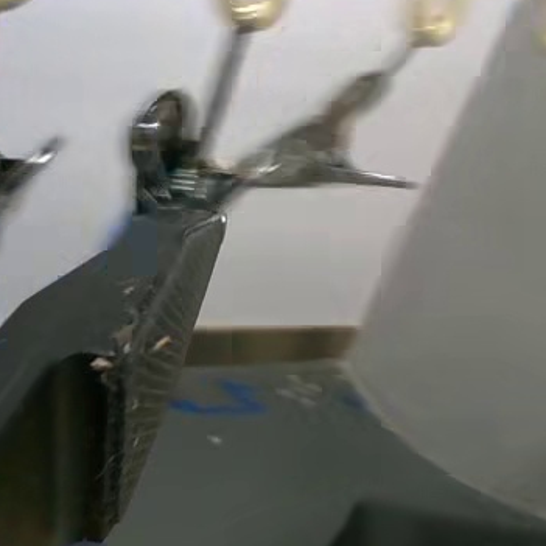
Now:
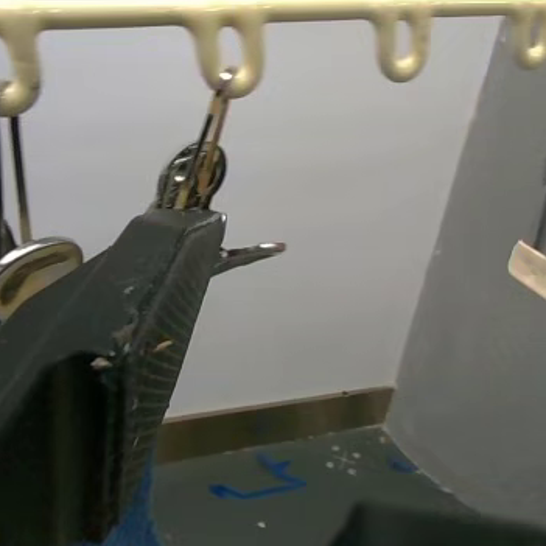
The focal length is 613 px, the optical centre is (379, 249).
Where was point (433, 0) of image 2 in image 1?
moved
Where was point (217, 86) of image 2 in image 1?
moved
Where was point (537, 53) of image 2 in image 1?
moved
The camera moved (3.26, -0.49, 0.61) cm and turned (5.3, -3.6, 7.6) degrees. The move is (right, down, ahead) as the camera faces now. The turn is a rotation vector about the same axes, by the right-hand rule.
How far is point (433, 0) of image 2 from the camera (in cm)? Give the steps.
Match in image 1: it moved, so can't triangulate
Estimated depth ≈ 13.4 cm
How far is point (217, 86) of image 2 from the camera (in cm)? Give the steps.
Match in image 1: it moved, so can't triangulate
Estimated depth ≈ 12.0 cm
